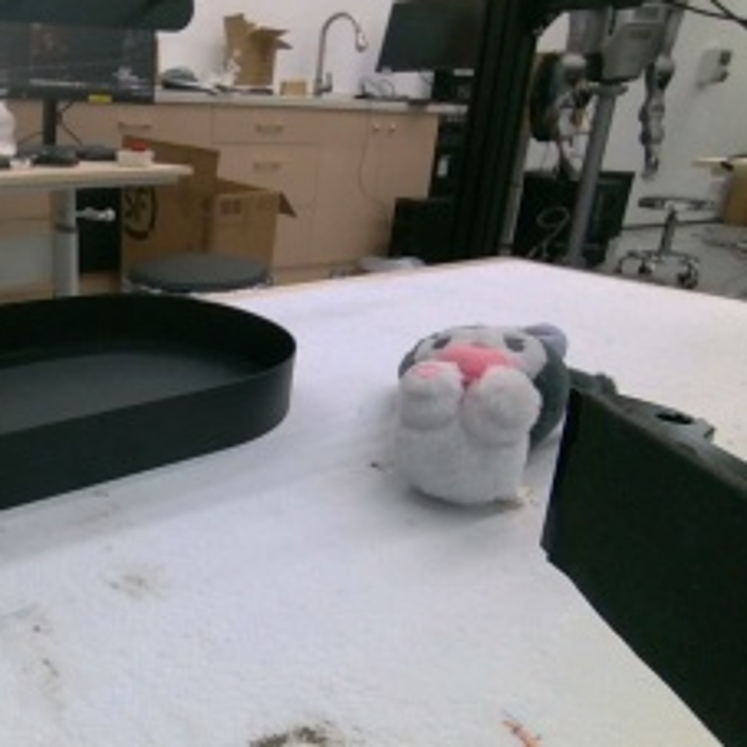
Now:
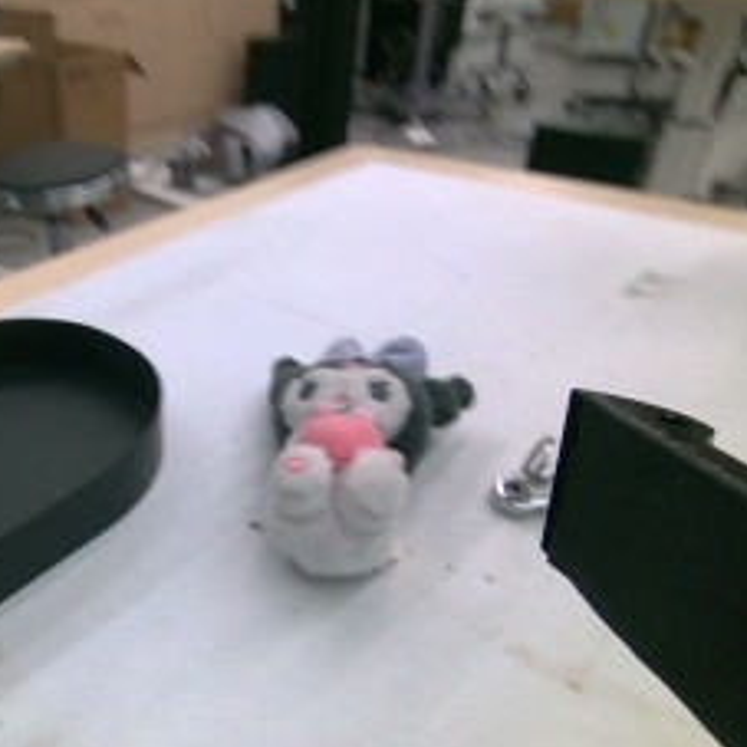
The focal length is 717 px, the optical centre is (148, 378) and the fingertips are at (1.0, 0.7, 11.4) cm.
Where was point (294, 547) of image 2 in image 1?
[416, 457]
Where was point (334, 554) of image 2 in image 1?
[456, 465]
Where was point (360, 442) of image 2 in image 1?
[493, 363]
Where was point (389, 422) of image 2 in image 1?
[524, 367]
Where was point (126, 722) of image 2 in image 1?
[231, 566]
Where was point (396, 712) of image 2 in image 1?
[513, 605]
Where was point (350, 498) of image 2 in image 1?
[479, 404]
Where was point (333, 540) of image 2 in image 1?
[457, 449]
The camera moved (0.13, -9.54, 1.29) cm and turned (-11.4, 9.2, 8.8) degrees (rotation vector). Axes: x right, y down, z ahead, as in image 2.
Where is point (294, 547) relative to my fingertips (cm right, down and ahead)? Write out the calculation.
Same point in image 1: (416, 457)
Lens distortion: small
Without the rotation = (416, 457) rotated by (11.4, -9.2, -8.8) degrees = (290, 282)
Disparity in y = 282 - 547 = -265 px
Pixels from centre = 282 - 378 = -96 px
Depth = (focal length × move down - pixels from centre × move ahead) / disparity = (717 × (-9.54) - (-96) × 1.29) / (-265) = (-6840.18 - (-123.84)) / (-265) = -6716.34 / (-265) = 25.3 cm
Right of the camera = (x - centre x) × depth / focal length = (294 - 148) × 25.3 / 717 = 5.2 cm
Down from the camera = (y - centre y) × depth / focal length = (547 - 378) × 25.3 / 717 = 6.0 cm
From the fingertips = (right, down, depth) - fingertips = (5.2, 6.0, 25.3) - (1.0, 0.7, 11.4) = (4.2, 5.3, 13.9) cm
Is that point where the fingertips would close? no
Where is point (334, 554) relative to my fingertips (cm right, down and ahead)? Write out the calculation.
Same point in image 1: (456, 465)
Lens distortion: small
Without the rotation = (456, 465) rotated by (11.4, -9.2, -8.8) degrees = (326, 284)
Disparity in y = 284 - 554 = -270 px
Pixels from centre = 284 - 378 = -94 px
Depth = (focal length × move down - pixels from centre × move ahead) / disparity = (717 × (-9.54) - (-94) × 1.29) / (-270) = (-6840.18 - (-121.26)) / (-270) = -6718.92 / (-270) = 24.9 cm
Right of the camera = (x - centre x) × depth / focal length = (334 - 148) × 24.9 / 717 = 6.5 cm
Down from the camera = (y - centre y) × depth / focal length = (554 - 378) × 24.9 / 717 = 6.1 cm
From the fingertips = (right, down, depth) - fingertips = (6.5, 6.1, 24.9) - (1.0, 0.7, 11.4) = (5.5, 5.4, 13.5) cm
Is that point where the fingertips would close? no
